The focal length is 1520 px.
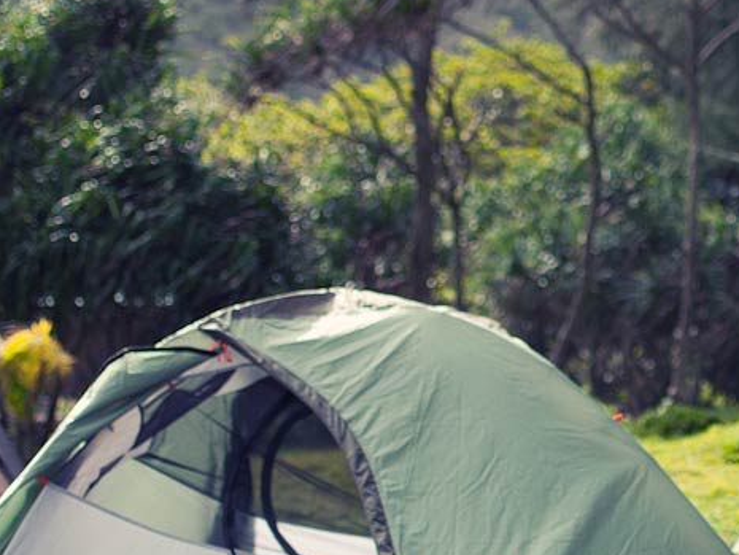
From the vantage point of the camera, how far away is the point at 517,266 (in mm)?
20909

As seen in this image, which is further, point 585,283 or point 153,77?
point 153,77

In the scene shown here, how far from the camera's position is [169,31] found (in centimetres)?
1990

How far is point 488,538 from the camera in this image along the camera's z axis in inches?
181

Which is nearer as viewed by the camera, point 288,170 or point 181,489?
point 181,489

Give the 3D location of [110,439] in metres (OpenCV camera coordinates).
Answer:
(-0.88, 0.56, 5.32)

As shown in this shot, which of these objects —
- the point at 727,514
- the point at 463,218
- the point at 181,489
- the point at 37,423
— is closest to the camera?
the point at 181,489

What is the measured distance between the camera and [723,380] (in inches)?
917

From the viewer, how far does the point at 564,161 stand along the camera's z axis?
73.4ft

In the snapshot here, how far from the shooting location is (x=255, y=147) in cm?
1971

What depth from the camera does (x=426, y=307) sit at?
5269mm

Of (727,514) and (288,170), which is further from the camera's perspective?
(288,170)

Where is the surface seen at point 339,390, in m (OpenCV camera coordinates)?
(-0.10, 0.36, 4.91)

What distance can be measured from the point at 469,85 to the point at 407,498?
27298mm

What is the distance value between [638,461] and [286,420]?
1.52 m

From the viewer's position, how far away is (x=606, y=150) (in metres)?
22.1

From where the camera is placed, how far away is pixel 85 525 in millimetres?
5080

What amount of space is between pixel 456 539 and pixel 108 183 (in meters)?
13.2

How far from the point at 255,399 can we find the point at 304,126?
87.5 ft

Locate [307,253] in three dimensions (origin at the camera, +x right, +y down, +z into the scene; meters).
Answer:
(-0.73, -0.28, 18.27)

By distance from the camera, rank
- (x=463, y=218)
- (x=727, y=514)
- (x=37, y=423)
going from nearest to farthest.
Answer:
(x=727, y=514) < (x=37, y=423) < (x=463, y=218)

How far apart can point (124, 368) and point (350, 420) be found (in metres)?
0.85

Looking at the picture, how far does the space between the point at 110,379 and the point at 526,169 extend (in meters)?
18.1
